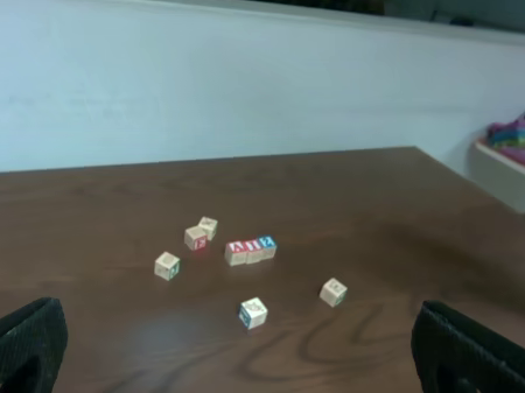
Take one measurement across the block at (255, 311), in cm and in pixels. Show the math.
Physical size ≈ 4.2 cm
Edge pixels: (240, 319), (265, 306)
Size in pixels = √((265 - 240)² + (319 - 306)²) = 28 px
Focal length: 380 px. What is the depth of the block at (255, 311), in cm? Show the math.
Distance from the camera = focal length × physical size / size in pixels = 380 × 4.2 / 28 = 57.0 cm
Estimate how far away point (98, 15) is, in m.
0.766
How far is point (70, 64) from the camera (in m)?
0.794
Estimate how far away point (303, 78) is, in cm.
101.3
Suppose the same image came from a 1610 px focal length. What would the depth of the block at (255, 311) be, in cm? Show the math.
Distance from the camera = focal length × physical size / size in pixels = 1610 × 4.2 / 28 = 241.5 cm
